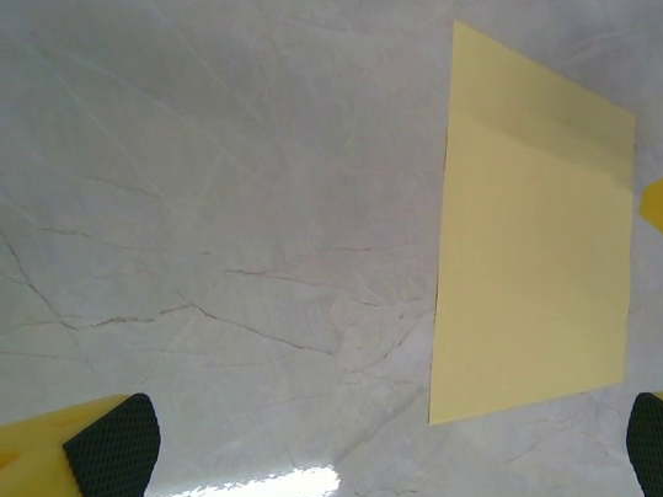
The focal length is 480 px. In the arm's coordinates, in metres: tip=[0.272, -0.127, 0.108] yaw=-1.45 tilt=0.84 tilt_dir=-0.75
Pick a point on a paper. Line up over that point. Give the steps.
Paper: at (531, 315)
Spot straight below the gripper: (212, 351)
Error right in the image ≈ 0.182 m
Error up in the image ≈ -0.002 m
Image right, in the arm's axes = (cos(yaw), sin(yaw)) = (cos(-1.45), sin(-1.45)) = (0.121, -0.993)
Image up, in the arm's axes = (-sin(yaw), cos(yaw)) = (0.993, 0.121)
Move = error right × image right + error up × image up = 0.182 × (0.121, -0.993) + (-0.002) × (0.993, 0.121) = (0.020, -0.181) m
Goal = tip + move = (0.272, -0.127) + (0.020, -0.181) = (0.292, -0.308) m
Distance to move = √(0.020² + (-0.181)²) = 0.182 m
Already lined up (within 0.02 m)? 0.182 ≥ 0.02, so no
